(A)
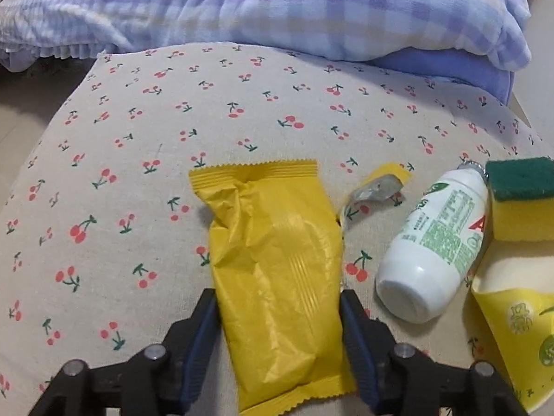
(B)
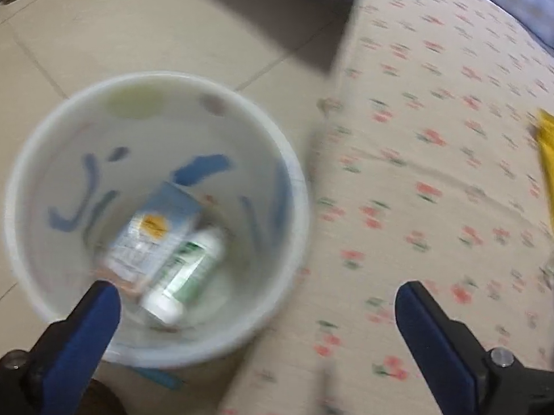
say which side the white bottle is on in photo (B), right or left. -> left
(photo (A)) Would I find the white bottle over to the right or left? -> right
